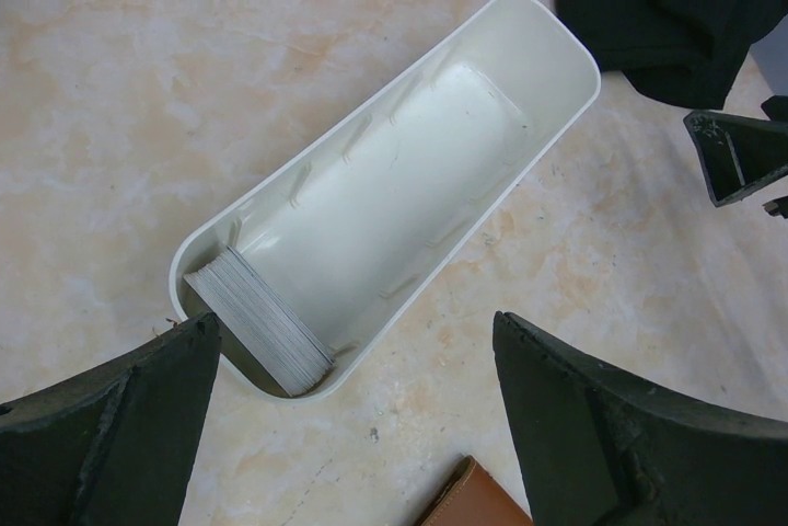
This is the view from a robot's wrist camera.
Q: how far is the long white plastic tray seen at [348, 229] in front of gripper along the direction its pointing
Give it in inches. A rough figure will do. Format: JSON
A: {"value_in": 6}
